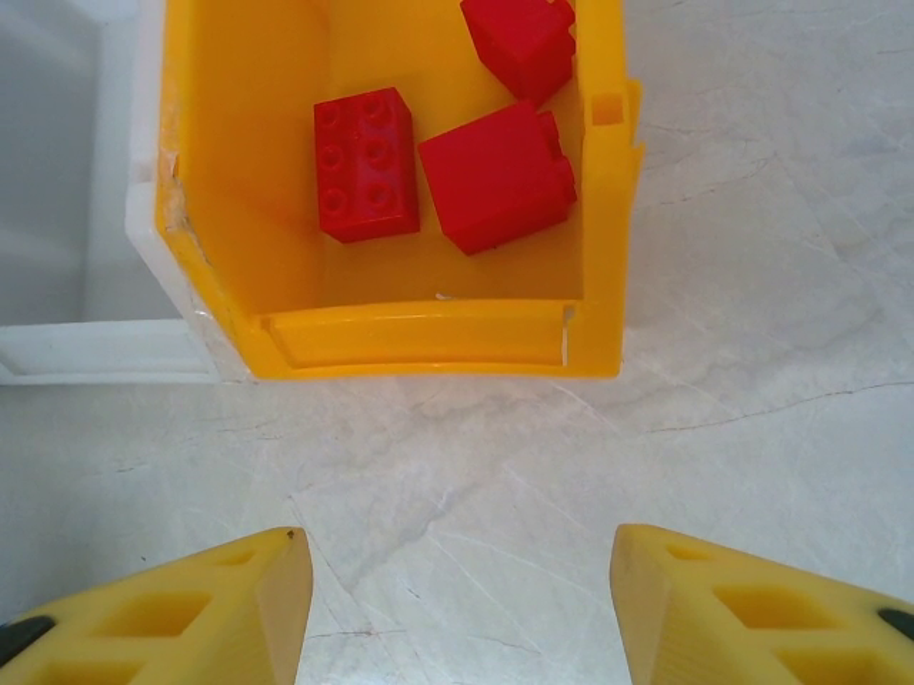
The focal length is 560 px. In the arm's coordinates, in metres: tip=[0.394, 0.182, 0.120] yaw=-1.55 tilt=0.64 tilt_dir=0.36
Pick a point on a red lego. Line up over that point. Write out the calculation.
Red lego: at (500, 171)
Spot straight below the gripper: (532, 487)
Error right in the picture ≈ -0.002 m
Error up in the picture ≈ 0.098 m
Picture right, in the arm's axes = (cos(yaw), sin(yaw)) = (cos(-1.55), sin(-1.55)) = (0.021, -1.000)
Picture up, in the arm's axes = (-sin(yaw), cos(yaw)) = (1.000, 0.021)
Move = error right * picture right + error up * picture up = -0.002 * (0.021, -1.000) + 0.098 * (1.000, 0.021) = (0.098, 0.004) m
New position = tip + move = (0.394, 0.182) + (0.098, 0.004) = (0.492, 0.186) m
Distance to move = sqrt(0.098^2 + 0.004^2) = 0.098 m
Lined up before the move (within 0.02 m)? 0.098 >= 0.02, so no
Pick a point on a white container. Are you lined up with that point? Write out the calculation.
White container: at (64, 196)
Spot straight below the gripper: (532, 487)
Error right in the picture ≈ -0.196 m
Error up in the picture ≈ 0.121 m
Picture right, in the arm's axes = (cos(yaw), sin(yaw)) = (cos(-1.55), sin(-1.55)) = (0.021, -1.000)
Picture up, in the arm's axes = (-sin(yaw), cos(yaw)) = (1.000, 0.021)
Move = error right * picture right + error up * picture up = -0.196 * (0.021, -1.000) + 0.121 * (1.000, 0.021) = (0.117, 0.199) m
New position = tip + move = (0.394, 0.182) + (0.117, 0.199) = (0.511, 0.381) m
Distance to move = sqrt(0.117^2 + 0.199^2) = 0.231 m
Lined up (within 0.02 m)? 0.231 >= 0.02, so no
